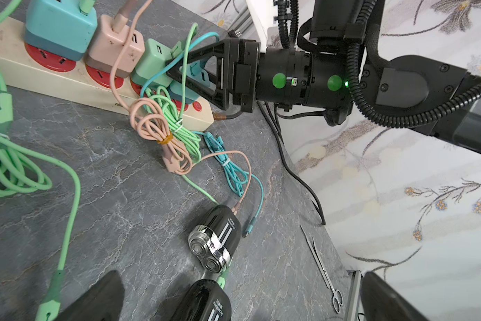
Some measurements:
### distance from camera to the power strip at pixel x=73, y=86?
22 centimetres.

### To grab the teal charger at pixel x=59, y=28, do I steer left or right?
Left.

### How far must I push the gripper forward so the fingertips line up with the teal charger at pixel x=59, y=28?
15 centimetres.

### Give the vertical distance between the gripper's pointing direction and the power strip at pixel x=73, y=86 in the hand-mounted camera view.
4 centimetres up.

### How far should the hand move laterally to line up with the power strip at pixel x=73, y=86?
16 centimetres to the left.

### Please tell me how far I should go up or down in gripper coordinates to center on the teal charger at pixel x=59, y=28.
9 centimetres up.

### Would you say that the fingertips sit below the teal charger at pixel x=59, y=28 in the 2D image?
Yes.

